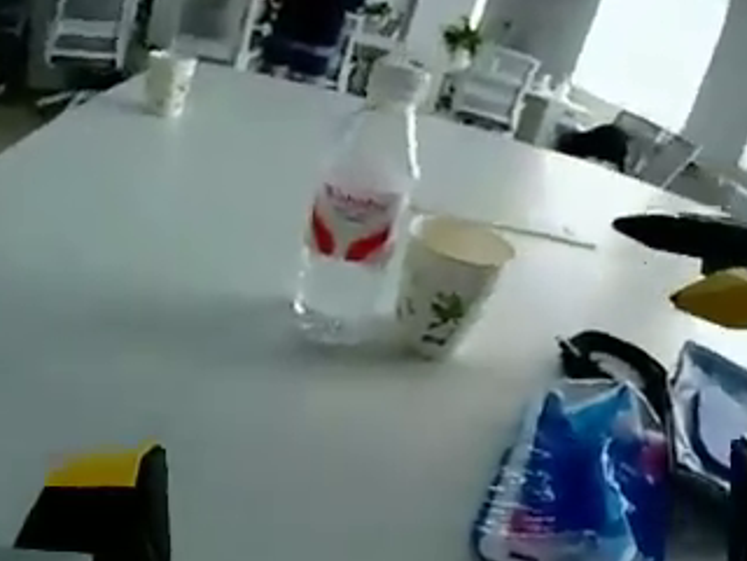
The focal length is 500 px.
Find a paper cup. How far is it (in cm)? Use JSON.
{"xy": [444, 300], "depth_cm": 30.5}
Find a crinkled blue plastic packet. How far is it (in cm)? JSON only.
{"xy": [575, 515], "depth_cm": 20.7}
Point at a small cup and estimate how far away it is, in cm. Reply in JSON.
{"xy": [169, 73], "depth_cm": 56.8}
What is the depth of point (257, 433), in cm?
22.6
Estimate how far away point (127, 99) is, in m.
0.62
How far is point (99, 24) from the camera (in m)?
2.03
